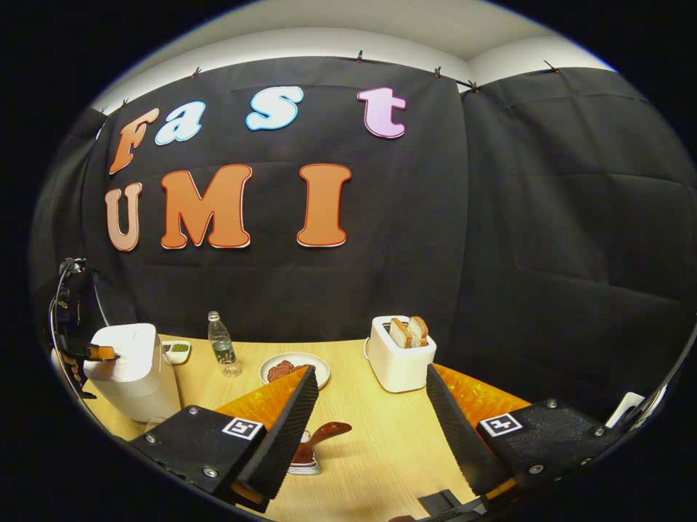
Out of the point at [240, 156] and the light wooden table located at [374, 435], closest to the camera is the light wooden table located at [374, 435].
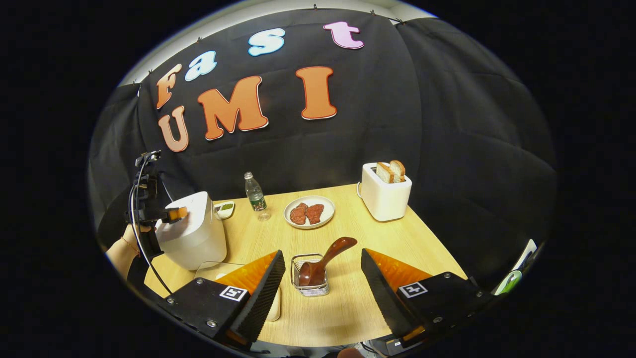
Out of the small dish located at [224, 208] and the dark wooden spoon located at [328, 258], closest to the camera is the dark wooden spoon.
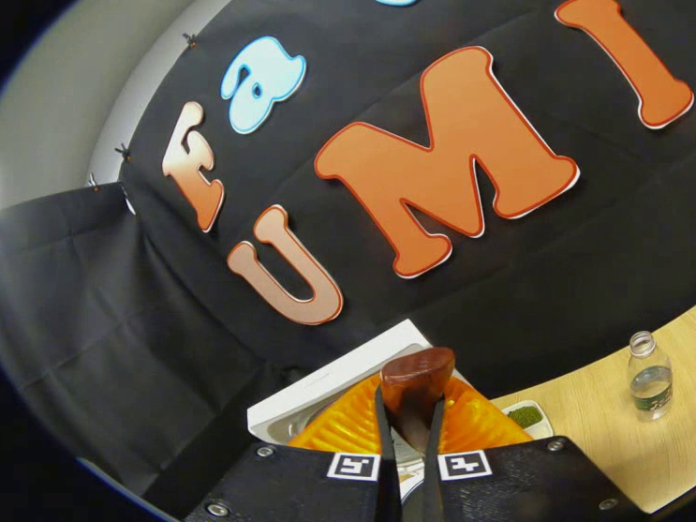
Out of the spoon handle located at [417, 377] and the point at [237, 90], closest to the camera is the spoon handle located at [417, 377].
